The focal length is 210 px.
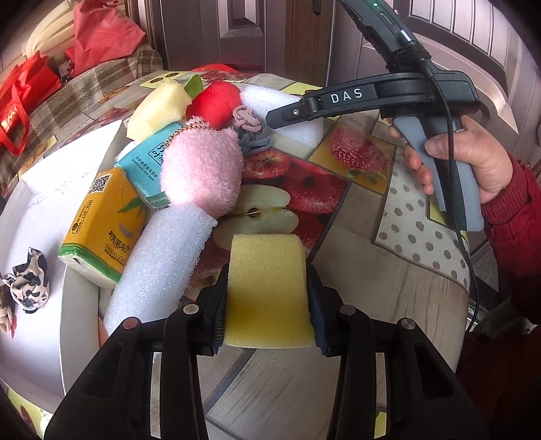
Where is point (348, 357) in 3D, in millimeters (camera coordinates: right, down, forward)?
(26, 43, 52)

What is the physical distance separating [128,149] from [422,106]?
0.245 metres

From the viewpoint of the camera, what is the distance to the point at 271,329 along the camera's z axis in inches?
3.30

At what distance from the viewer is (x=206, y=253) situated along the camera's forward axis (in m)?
0.136

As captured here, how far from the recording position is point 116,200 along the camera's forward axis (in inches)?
4.43

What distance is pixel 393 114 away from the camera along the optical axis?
0.361ft

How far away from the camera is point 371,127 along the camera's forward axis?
0.241m

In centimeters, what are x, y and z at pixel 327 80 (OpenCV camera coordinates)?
(14.8, -34.6, 40.9)

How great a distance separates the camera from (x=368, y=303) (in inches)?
4.52

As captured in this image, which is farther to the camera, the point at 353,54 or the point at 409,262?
the point at 353,54

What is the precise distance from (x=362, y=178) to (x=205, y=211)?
0.145 metres

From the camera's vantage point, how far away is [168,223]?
11.2cm

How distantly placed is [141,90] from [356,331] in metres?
0.593

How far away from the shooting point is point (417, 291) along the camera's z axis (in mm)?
115

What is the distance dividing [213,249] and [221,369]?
7.8cm

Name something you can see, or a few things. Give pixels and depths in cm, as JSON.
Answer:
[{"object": "white foam roll", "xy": [162, 260], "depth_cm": 10.3}, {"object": "yellow sponge", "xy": [266, 288], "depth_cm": 9.3}, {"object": "fruit-print tablecloth", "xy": [388, 277], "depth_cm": 12.4}]

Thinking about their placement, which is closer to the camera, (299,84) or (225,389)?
(225,389)
